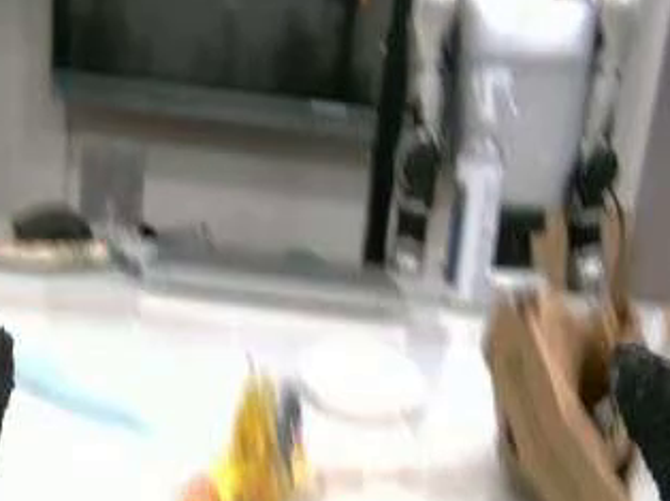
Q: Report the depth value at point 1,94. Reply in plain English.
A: I'd estimate 258 cm.
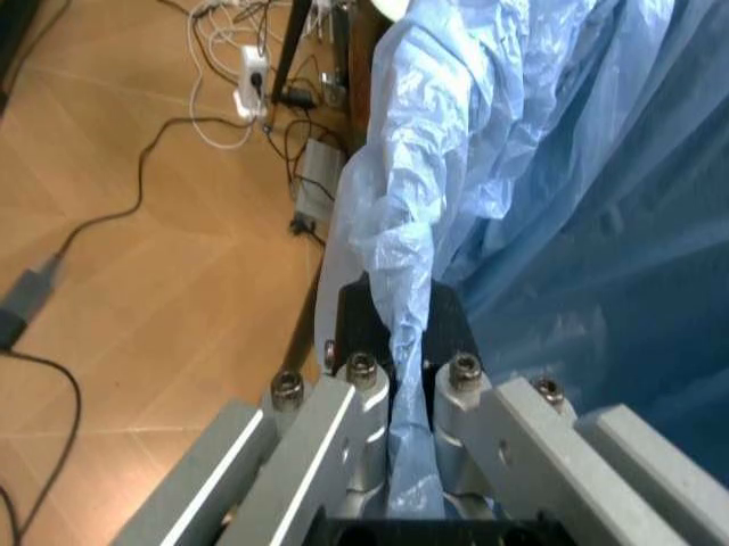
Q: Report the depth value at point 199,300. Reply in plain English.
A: I'd estimate 93 cm.
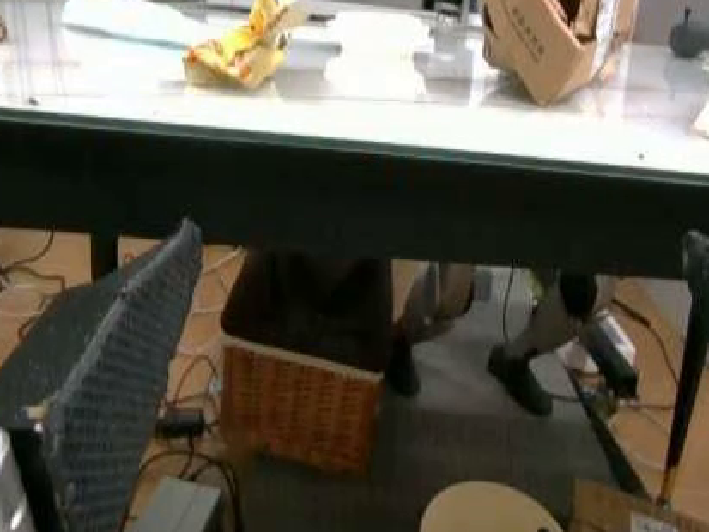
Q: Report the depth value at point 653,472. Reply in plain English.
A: I'd estimate 137 cm.
